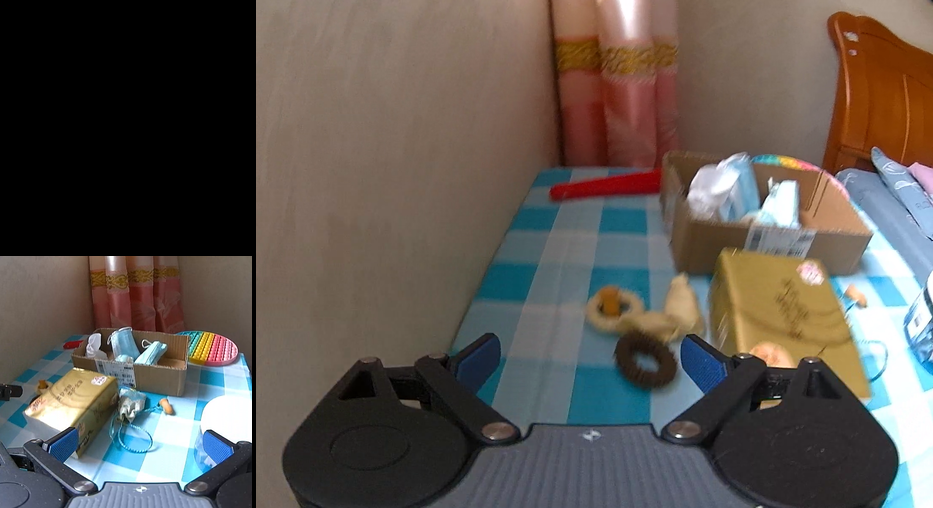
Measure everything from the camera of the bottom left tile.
Okay, the cardboard box located at (161, 376) versus the white-lidded jar located at (236, 425): which one's closer to the camera?
The white-lidded jar.
How much distance lies between the white-lidded jar located at (236, 425) and the point at (164, 372), point to point?
Approximately 16.1 centimetres.
Distance from the gold tissue pack located at (75, 399) to the small drawstring pouch located at (131, 406)?
Approximately 9.0 centimetres.
Need depth of the gold tissue pack located at (75, 399) from the camera.
Approximately 27.3 centimetres.
Estimate the true distance between the cardboard box located at (161, 376) and the point at (12, 330).
Approximately 38.7 centimetres.
I want to know how far the point at (164, 372) is from the camera.
Approximately 32.7 centimetres.
distance camera the point at (87, 392)
Approximately 28.5 centimetres.
